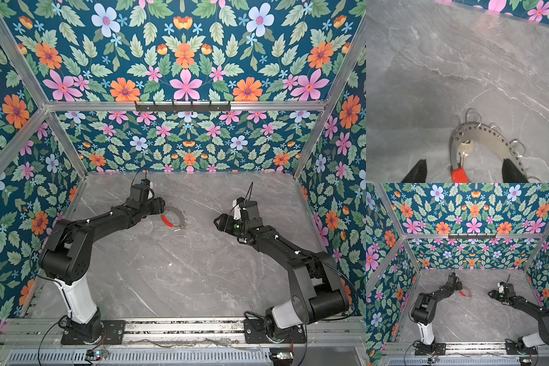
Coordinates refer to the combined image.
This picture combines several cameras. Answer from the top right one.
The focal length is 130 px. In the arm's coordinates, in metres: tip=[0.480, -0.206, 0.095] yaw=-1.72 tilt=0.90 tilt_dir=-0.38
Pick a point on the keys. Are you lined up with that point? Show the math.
Keys: pixel (464, 151)
Where the gripper would land, going straight down: (447, 161)
Offset right in the image ≈ 0.023 m
Offset up in the image ≈ 0.011 m
Image right, in the arm's axes = (cos(yaw), sin(yaw)) = (cos(-1.72), sin(-1.72)) = (-0.149, -0.989)
Image up, in the arm's axes = (-sin(yaw), cos(yaw)) = (0.989, -0.149)
Move = offset right * image right + offset up * image up = 0.023 * (-0.149, -0.989) + 0.011 * (0.989, -0.149) = (0.007, -0.024) m
Target = tip + move = (0.480, -0.206) + (0.007, -0.024) = (0.487, -0.230) m
Distance to move = sqrt(0.007^2 + (-0.024)^2) = 0.025 m
Lined up (within 0.02 m)? 0.025 >= 0.02, so no
